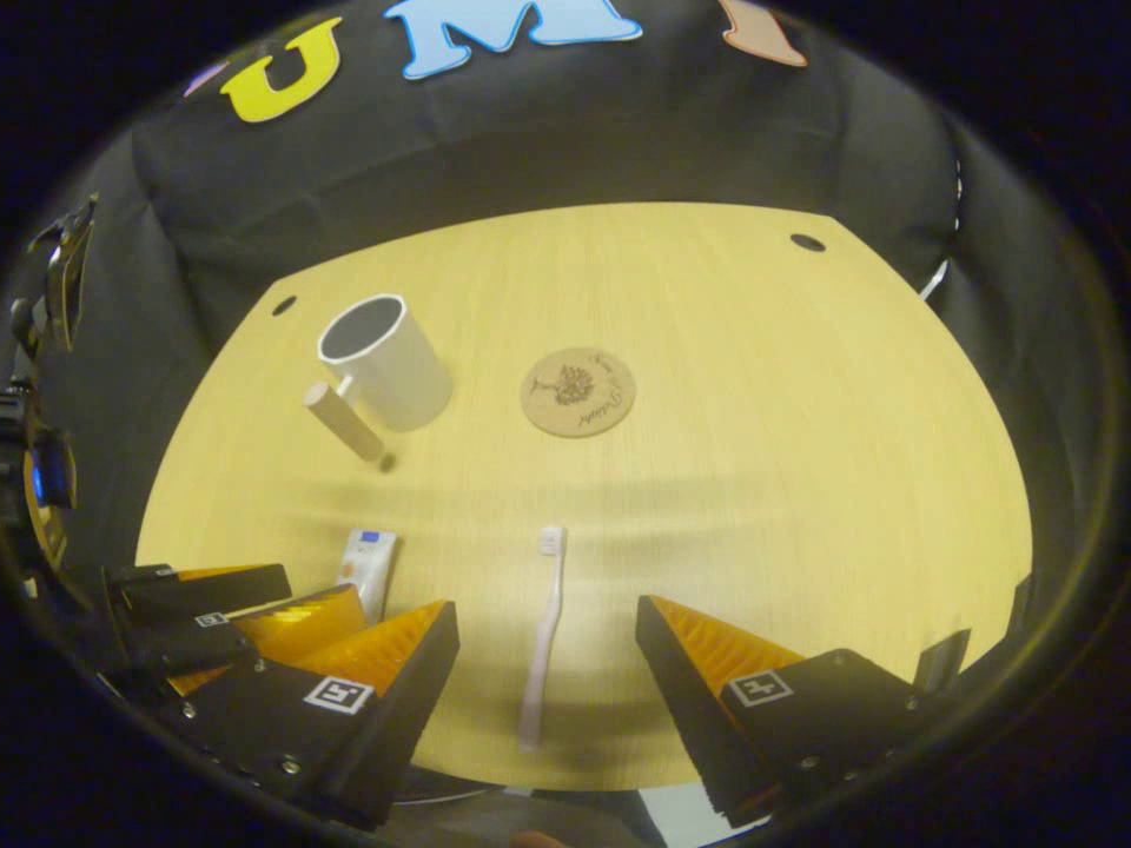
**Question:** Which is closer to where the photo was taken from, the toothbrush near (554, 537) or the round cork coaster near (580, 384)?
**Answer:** the toothbrush

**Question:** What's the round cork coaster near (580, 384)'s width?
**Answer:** 87 millimeters

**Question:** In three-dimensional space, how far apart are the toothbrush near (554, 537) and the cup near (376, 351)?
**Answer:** 175 millimeters

